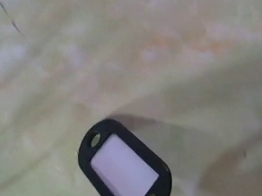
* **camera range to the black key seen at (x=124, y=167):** 12.4 cm
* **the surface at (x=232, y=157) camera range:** 11.8 cm
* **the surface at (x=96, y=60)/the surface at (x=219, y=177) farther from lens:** the surface at (x=96, y=60)
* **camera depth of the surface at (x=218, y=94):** 12.1 cm
